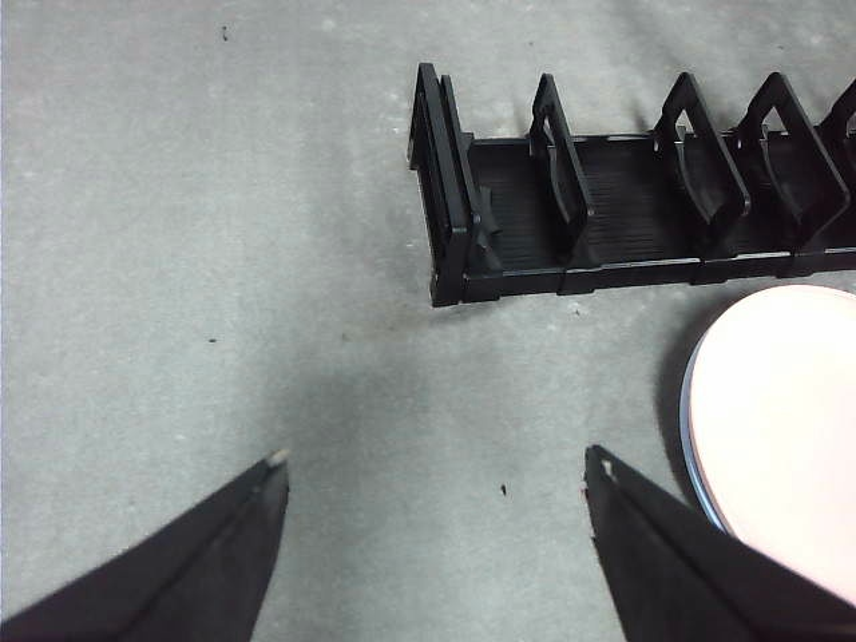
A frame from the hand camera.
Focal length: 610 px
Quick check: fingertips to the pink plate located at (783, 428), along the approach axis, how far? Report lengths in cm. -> 20.6 centimetres
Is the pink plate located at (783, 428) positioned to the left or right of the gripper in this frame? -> right
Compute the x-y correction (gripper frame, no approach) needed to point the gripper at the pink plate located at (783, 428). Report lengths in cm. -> 19.9 centimetres to the right, then 11.2 centimetres down
